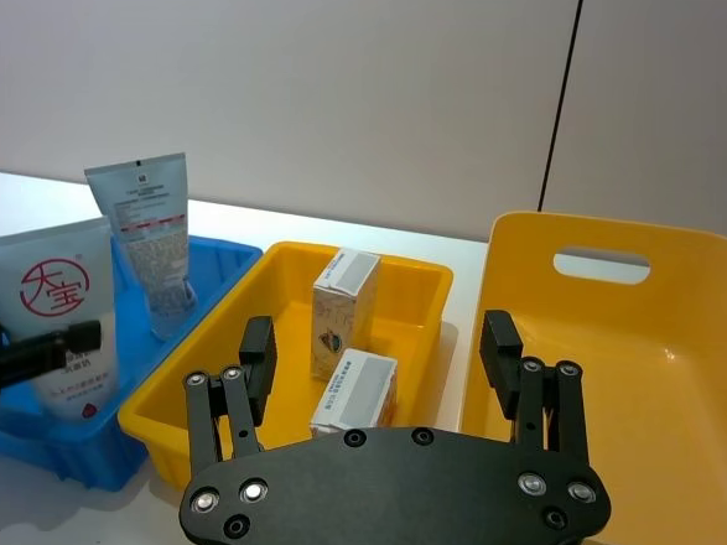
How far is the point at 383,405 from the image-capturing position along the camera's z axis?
0.263m

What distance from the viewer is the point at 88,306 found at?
0.998 feet

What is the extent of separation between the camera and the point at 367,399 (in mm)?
261

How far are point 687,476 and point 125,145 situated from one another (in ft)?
2.465

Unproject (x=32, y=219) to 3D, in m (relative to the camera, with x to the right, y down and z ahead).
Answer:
(-0.458, -0.073, 0.665)

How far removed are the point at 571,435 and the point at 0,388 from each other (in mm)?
290

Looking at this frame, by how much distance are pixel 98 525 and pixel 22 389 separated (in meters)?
0.157

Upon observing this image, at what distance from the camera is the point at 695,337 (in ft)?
1.283

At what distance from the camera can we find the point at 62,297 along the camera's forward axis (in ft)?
0.952

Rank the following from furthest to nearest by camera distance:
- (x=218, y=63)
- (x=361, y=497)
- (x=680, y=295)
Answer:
(x=218, y=63), (x=680, y=295), (x=361, y=497)

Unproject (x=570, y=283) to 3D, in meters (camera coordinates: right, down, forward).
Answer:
(0.180, 0.009, 0.424)

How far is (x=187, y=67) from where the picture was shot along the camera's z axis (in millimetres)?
601

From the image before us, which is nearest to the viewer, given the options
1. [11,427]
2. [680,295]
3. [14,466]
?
[11,427]

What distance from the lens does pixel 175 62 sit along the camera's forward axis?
604 millimetres

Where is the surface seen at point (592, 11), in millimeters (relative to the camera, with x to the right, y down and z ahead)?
(208, -237, 438)

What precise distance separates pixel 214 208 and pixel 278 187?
103mm

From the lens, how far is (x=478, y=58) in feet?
1.604

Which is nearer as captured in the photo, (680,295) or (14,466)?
(14,466)

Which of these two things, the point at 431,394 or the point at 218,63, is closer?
the point at 431,394

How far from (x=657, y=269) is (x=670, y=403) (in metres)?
0.105

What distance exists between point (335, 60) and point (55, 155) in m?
0.512

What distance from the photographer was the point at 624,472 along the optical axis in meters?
0.329

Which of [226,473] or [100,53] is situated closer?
[226,473]
